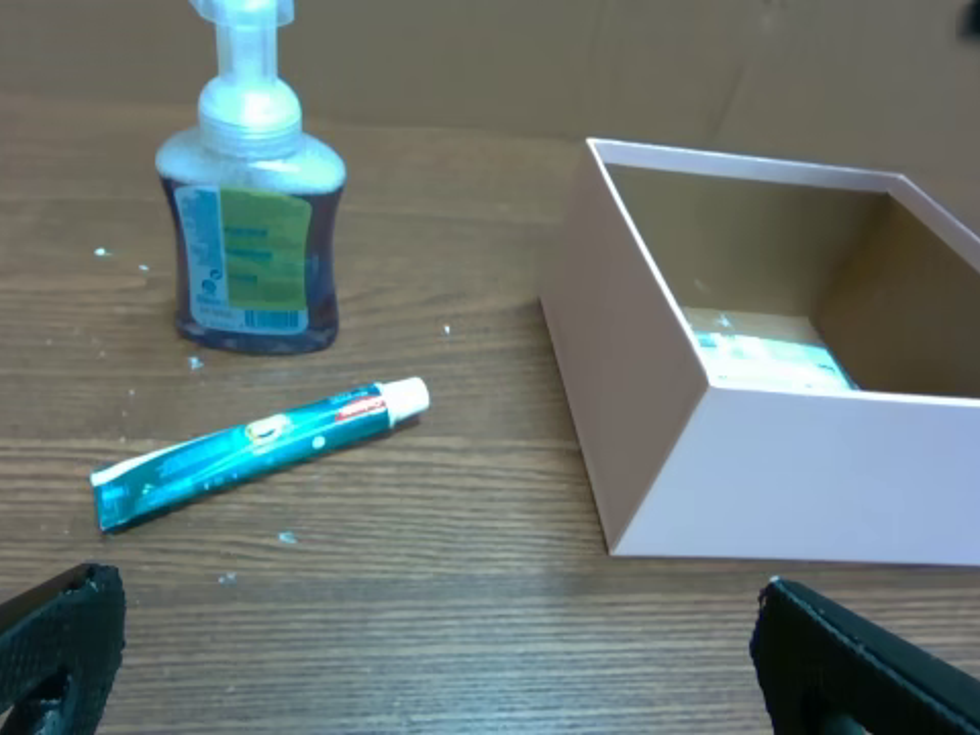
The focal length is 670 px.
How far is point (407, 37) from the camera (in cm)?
54.3
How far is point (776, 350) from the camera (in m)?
0.354
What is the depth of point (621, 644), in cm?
25.2
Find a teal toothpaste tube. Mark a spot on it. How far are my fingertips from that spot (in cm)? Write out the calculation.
Where the fingertips would meet: at (428, 604), depth ≈ 9.5 cm
Teal toothpaste tube: at (143, 486), depth ≈ 26.3 cm
Forward = object depth - fingertip depth = 26.3 - 9.5 = 16.8 cm
Right of the fingertips ≈ -11.5 cm
Down from the fingertips ≈ 1.3 cm
Straight-line distance = sqrt(forward^2 + right^2 + down^2) = sqrt(16.8^2 + (-11.5)^2 + 1.3^2) = 20.4 cm
